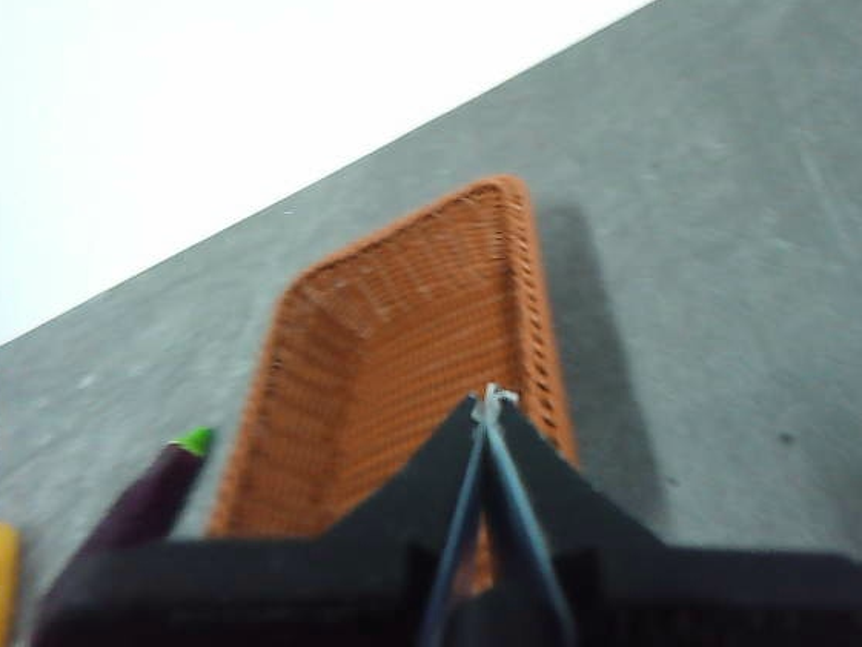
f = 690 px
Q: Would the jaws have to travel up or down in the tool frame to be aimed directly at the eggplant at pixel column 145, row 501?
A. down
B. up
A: A
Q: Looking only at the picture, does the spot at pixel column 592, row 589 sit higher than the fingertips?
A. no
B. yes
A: A
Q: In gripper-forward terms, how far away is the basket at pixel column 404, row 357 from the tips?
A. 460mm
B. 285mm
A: B
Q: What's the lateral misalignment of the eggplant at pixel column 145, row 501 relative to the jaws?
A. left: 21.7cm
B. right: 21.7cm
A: A
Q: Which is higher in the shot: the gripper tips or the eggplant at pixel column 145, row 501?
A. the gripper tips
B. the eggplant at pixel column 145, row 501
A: A
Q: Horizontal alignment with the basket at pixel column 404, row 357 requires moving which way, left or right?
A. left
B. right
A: A
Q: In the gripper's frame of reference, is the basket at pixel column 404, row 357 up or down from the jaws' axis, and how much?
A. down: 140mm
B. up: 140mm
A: A
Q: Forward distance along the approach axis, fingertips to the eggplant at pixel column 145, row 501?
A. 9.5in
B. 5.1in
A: A
